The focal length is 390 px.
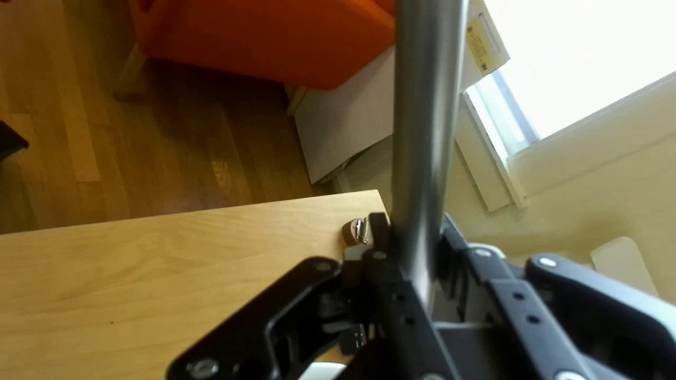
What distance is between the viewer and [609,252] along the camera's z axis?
35.76 inches

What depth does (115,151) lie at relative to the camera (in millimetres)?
1132

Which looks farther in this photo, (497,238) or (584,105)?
(497,238)

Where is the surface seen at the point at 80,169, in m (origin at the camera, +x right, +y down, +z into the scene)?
(-0.706, -0.063, 1.052)

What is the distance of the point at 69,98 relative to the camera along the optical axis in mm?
1107

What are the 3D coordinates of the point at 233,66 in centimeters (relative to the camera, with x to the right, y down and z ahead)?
(-31.6, -37.4, 114.5)

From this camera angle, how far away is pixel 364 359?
0.286 ft

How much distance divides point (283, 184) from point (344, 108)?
0.370 metres

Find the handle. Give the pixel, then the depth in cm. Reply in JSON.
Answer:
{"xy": [426, 105], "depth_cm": 11.6}

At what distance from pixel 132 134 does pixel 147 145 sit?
0.165 feet

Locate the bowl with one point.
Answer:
[322,370]

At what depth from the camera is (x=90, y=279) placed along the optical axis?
320mm

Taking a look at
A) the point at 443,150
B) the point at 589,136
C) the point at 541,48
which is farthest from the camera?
the point at 541,48

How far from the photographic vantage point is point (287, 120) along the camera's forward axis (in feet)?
5.314

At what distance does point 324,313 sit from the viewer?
0.117m

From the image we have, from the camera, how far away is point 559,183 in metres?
1.027

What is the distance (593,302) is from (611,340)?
1.1 centimetres

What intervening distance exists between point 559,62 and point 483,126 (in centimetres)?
24.9

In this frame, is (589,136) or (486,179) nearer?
(589,136)
